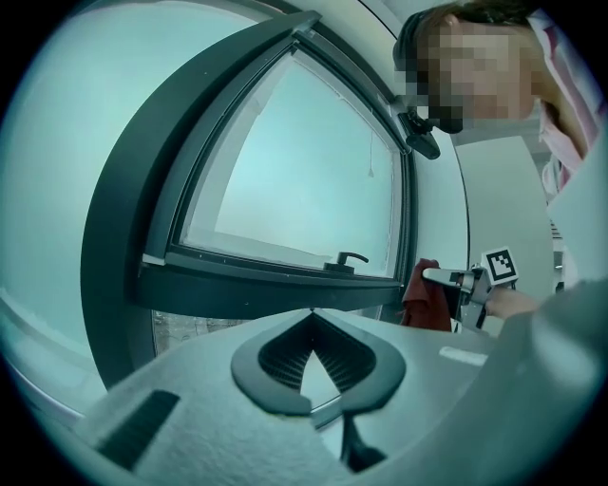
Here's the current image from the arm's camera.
(1) Which is nearest the camera out of the cloth @ <423, 303> and the surface at <332, 222>? Tell me briefly.
Solution: It's the cloth @ <423, 303>.
(2) Which of the bottom bar @ <266, 286> and the surface at <395, 150> is the camera farther from? Tell me briefly.
Solution: It would be the surface at <395, 150>.
(3) Okay, how far behind the surface at <316, 263> does the surface at <386, 313> sit? Report lengths in centimeters. Tell me briefly.
Solution: Just about 23.3cm.
